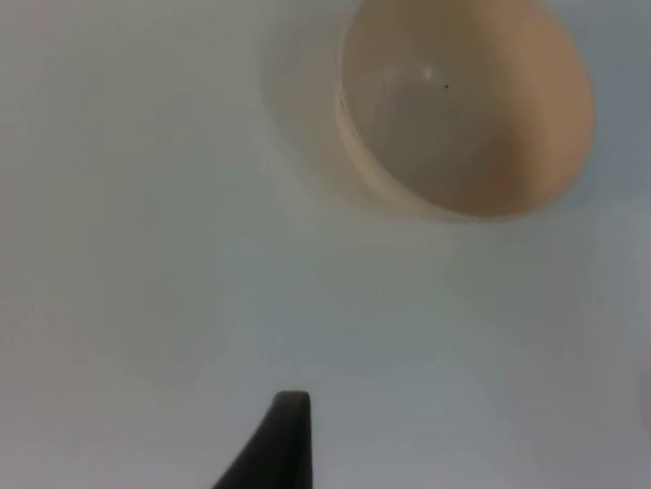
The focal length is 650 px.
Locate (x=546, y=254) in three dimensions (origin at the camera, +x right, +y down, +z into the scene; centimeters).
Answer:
(13.9, 0.6, 41.0)

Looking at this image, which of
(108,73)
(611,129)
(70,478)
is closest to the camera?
(70,478)

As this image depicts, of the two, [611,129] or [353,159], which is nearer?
[353,159]

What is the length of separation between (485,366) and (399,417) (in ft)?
0.203

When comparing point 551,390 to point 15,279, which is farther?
point 551,390

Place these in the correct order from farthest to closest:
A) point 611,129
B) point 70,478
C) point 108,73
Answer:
point 611,129 > point 108,73 > point 70,478

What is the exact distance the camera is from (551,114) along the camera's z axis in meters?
0.377

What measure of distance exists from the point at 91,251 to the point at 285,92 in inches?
5.67

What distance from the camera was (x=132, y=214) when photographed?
346mm

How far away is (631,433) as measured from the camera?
0.396m

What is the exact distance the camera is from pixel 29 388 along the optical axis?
12.34 inches

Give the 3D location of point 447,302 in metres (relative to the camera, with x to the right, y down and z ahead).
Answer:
(0.073, 0.035, 0.384)

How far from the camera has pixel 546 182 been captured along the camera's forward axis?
35.6cm

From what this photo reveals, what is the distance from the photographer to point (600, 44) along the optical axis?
0.463 meters

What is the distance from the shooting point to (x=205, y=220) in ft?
1.170

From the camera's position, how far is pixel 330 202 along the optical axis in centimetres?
37.9

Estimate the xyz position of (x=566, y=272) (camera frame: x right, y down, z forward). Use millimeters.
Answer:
(152, 17, 411)

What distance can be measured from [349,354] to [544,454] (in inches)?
5.11

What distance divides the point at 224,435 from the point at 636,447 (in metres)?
0.250

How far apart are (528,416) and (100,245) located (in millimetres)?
259

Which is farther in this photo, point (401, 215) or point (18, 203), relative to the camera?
point (401, 215)

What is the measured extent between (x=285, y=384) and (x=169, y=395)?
0.198 ft

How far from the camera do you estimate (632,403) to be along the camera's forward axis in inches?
15.81
